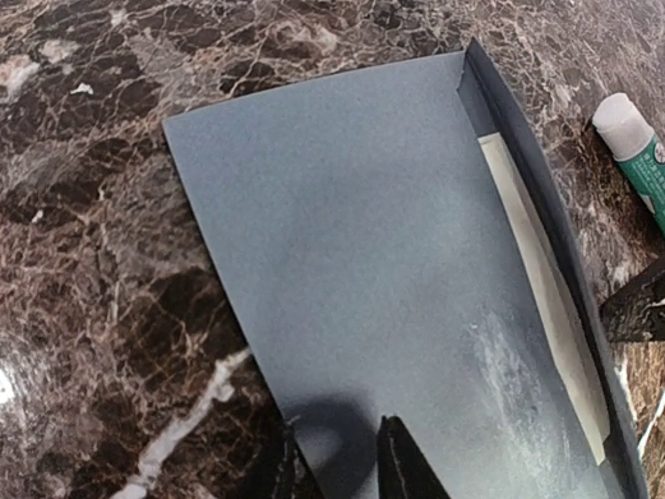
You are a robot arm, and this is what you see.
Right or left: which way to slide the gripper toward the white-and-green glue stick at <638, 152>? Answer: right
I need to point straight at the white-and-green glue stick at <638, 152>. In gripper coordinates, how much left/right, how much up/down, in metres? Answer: right: 0.128 metres, up: 0.045 metres
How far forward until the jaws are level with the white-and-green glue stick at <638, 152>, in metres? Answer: approx. 0.087 metres
